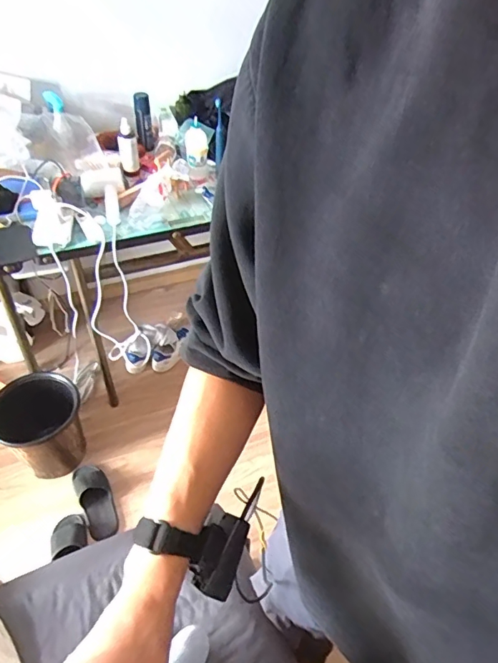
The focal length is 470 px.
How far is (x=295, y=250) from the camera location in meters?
0.30

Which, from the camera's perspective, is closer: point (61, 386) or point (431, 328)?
point (431, 328)

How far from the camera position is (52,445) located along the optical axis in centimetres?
144.6

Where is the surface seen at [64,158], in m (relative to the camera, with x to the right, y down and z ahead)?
(-0.567, -0.530, 1.450)

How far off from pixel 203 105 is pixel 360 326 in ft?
5.11

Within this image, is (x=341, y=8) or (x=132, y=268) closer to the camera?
(x=341, y=8)

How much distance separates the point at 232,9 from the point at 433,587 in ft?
6.54

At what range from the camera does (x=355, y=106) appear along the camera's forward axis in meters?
0.25

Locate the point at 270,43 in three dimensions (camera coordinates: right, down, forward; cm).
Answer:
(1.2, -15.9, 26.2)

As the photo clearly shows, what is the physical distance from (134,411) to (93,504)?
1.326 feet

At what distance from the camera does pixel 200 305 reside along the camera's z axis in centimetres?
43.0

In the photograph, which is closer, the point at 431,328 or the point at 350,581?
the point at 431,328

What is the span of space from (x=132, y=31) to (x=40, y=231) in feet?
2.09

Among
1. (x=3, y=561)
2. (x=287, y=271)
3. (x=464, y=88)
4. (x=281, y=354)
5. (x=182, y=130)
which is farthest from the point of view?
(x=182, y=130)

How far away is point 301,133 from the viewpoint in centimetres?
27.3

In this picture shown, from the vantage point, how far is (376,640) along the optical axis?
1.442ft

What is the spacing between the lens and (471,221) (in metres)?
0.21

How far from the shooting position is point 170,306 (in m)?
2.15

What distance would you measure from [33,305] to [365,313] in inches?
57.29

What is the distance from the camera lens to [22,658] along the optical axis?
885mm

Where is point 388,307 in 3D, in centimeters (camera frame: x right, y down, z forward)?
(8.1, -1.4, 27.5)

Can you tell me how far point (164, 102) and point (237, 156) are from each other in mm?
1478

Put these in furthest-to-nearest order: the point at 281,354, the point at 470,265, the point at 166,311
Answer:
the point at 166,311, the point at 281,354, the point at 470,265
